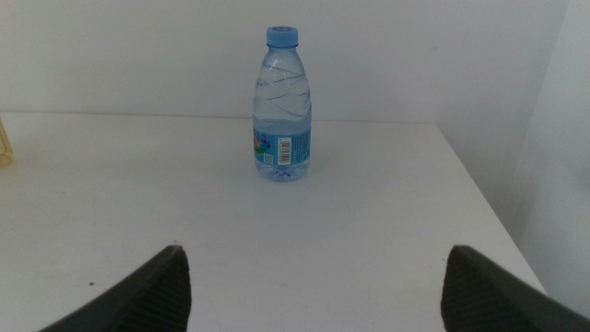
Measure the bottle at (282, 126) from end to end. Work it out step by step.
Physical size ≈ 16.6 cm
Endpoints: (282, 27), (282, 181)
Size in the image = 181 - 27 = 154 px
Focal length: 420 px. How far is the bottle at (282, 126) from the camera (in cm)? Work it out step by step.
Distance from the camera = focal length · physical size / size in the image = 420 · 16.6 / 154 = 45.3 cm
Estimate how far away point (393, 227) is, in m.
0.409
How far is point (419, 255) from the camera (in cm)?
37.4
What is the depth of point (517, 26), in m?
0.565
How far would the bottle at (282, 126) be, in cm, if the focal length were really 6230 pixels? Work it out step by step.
Distance from the camera = focal length · physical size / size in the image = 6230 · 16.6 / 154 = 671.5 cm
